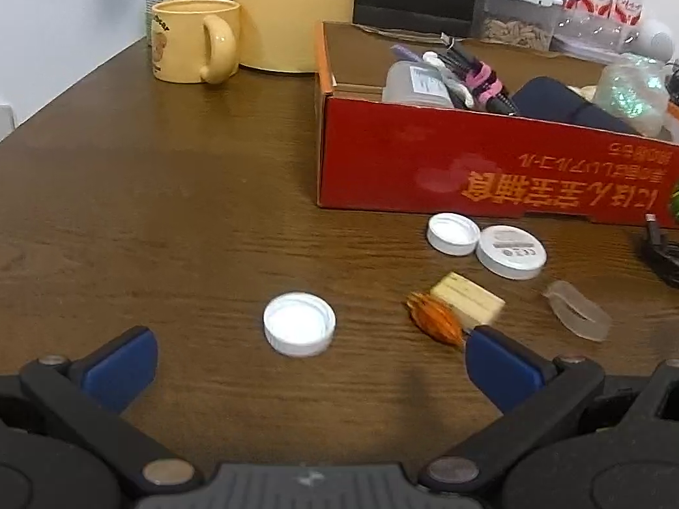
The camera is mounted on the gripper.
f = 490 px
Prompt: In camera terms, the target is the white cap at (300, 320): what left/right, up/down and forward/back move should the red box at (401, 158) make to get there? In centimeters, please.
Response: 5.5 to the left, 7.5 down, 6.9 back

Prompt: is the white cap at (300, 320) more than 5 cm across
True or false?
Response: False

